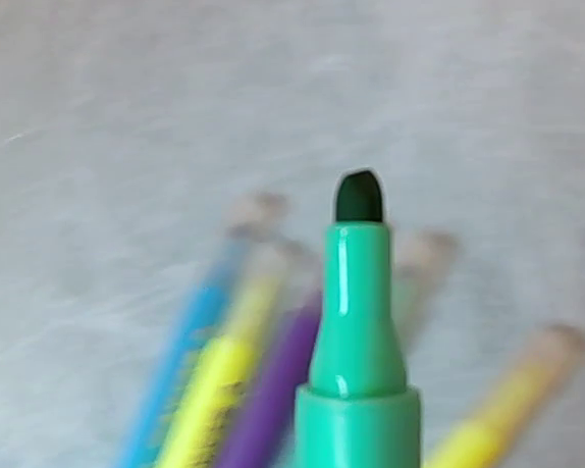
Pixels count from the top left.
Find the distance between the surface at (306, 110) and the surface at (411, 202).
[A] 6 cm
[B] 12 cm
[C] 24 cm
[A] 6 cm

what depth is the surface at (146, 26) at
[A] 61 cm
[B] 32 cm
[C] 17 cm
[B] 32 cm

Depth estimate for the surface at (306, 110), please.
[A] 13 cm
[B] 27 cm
[B] 27 cm

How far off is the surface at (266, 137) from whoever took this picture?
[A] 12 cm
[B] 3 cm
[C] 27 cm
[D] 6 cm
[C] 27 cm

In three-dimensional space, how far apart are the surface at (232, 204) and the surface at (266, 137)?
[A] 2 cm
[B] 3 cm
[B] 3 cm

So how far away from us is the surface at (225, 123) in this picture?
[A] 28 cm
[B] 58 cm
[A] 28 cm

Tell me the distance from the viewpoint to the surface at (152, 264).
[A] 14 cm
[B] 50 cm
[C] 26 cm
[C] 26 cm

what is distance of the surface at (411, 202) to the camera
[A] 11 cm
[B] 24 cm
[B] 24 cm

